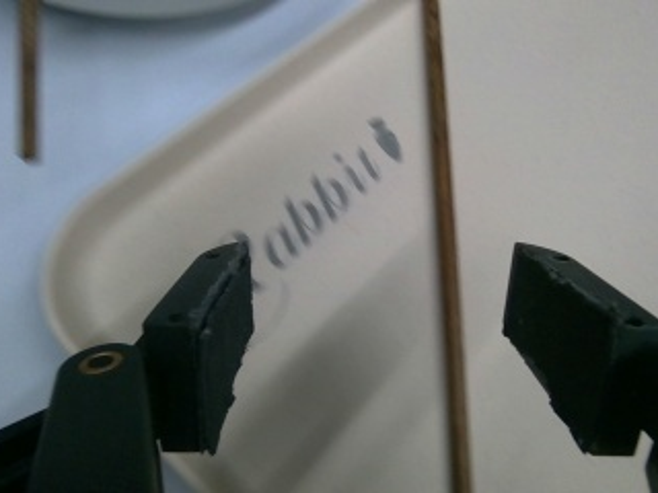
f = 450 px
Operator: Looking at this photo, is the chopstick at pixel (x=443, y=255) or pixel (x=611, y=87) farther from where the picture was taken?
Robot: pixel (x=611, y=87)
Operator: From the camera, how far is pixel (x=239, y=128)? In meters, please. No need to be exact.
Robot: 0.17 m
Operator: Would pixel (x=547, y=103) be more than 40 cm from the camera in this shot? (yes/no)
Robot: no
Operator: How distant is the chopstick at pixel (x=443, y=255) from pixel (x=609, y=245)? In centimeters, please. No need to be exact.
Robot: 7 cm
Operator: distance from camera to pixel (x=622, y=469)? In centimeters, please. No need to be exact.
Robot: 14 cm
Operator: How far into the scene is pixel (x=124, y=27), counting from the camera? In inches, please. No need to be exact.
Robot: 7 in
